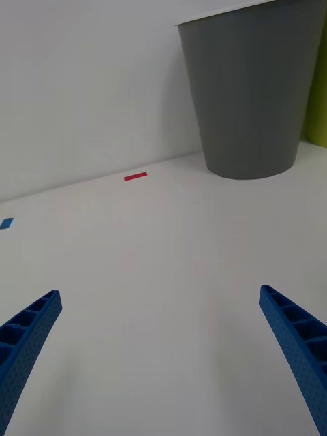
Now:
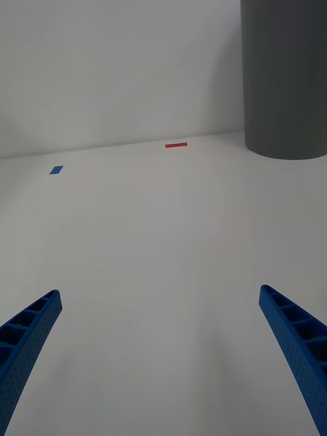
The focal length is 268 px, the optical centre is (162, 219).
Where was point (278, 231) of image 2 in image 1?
[259, 269]
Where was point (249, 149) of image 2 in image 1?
[211, 172]
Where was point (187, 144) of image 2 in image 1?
[146, 173]
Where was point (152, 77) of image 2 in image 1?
[98, 110]
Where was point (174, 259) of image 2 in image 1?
[150, 325]
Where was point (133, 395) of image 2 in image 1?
out of view
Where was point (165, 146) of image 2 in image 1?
[124, 178]
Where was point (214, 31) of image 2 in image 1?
[156, 58]
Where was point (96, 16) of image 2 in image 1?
[27, 54]
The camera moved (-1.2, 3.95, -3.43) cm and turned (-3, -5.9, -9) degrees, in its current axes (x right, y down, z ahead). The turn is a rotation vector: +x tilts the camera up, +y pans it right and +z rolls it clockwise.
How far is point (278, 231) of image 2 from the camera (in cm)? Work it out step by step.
In image 1: (259, 269)
Lens distortion: small
With the camera's turn undone = (259, 269) rotated by (3, 5.9, 9) degrees = (282, 274)
Disparity in y = 274 - 231 = 43 px
Pixels from centre = 274 - 219 = 55 px
Depth = (focal length · move down - pixels from centre · move ahead) / disparity = (268 · 3.95 - 55 · (-3.43)) / 43 = (1058.6 - (-188.65)) / 43 = 1247.25 / 43 = 29.0 cm
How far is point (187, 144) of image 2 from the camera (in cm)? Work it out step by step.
In image 1: (146, 173)
Lens distortion: small
With the camera's turn undone = (146, 173) rotated by (3, 5.9, 9) degrees = (182, 159)
Disparity in y = 159 - 144 = 15 px
Pixels from centre = 159 - 219 = -60 px
Depth = (focal length · move down - pixels from centre · move ahead) / disparity = (268 · 3.95 - (-60) · (-3.43)) / 15 = (1058.6 - 205.8) / 15 = 852.8 / 15 = 56.9 cm
